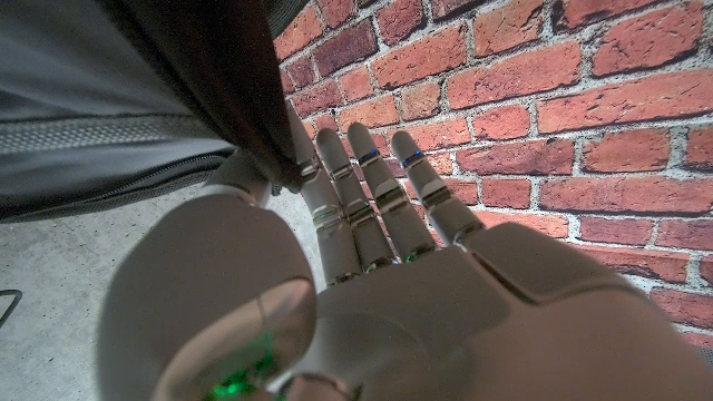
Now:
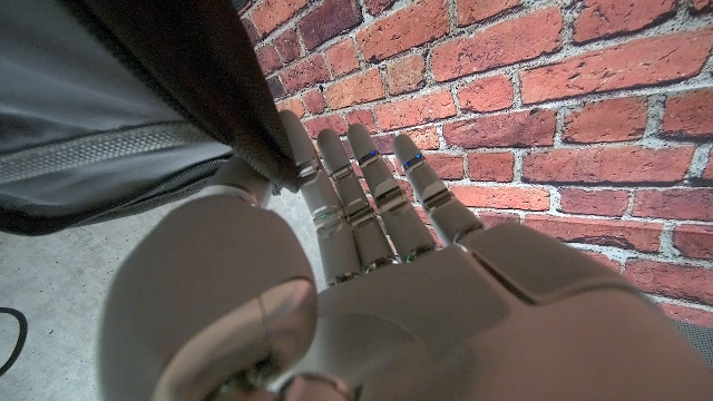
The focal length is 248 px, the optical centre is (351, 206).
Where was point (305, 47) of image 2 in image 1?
[319, 73]
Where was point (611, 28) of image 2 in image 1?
[630, 63]
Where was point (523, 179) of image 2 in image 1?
[540, 207]
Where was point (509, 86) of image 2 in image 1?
[526, 115]
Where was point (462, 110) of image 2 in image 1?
[477, 138]
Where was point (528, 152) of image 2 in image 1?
[545, 179]
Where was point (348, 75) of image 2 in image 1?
[361, 100]
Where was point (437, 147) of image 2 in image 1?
[450, 172]
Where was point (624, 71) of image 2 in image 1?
[644, 104]
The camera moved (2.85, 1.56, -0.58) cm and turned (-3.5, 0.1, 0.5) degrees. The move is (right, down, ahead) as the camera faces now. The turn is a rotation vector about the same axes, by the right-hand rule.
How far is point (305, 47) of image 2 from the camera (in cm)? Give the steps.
In image 1: (319, 73)
Lens distortion: small, but non-square pixels can throw off triangulation
Depth ≈ 60.4 cm
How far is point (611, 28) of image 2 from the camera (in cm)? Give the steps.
In image 1: (630, 63)
Lens distortion: small, but non-square pixels can throw off triangulation
Depth ≈ 31.4 cm
